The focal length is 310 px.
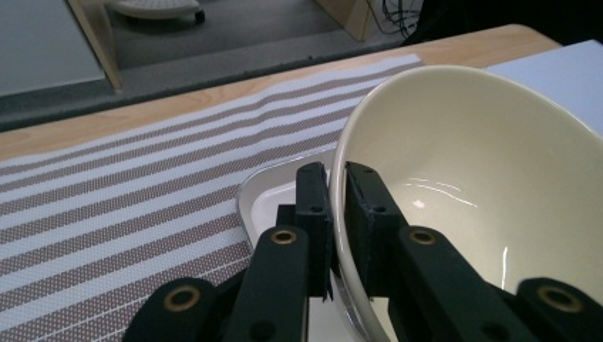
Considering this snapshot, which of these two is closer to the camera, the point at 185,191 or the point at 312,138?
the point at 185,191

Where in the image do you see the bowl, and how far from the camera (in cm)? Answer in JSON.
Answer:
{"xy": [484, 164], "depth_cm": 16.3}

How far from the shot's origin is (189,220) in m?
0.21

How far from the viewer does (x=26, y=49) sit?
0.98m

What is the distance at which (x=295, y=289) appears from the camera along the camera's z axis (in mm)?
54

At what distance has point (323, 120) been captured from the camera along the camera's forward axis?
11.18 inches

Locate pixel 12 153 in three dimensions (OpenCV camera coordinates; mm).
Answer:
(-249, -16, 263)

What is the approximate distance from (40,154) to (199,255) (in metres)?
0.18

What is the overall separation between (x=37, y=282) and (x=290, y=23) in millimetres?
1698

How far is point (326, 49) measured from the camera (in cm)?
151.4

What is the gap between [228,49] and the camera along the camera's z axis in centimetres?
145.6

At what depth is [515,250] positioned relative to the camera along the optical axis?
0.15m

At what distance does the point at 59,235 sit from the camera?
20.0cm

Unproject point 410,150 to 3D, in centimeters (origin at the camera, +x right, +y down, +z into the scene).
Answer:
(5.7, -1.1, 16.4)

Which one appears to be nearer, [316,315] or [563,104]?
[316,315]

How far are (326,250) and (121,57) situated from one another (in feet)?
5.24

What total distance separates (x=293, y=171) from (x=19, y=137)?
0.26 m

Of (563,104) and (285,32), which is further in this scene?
(285,32)
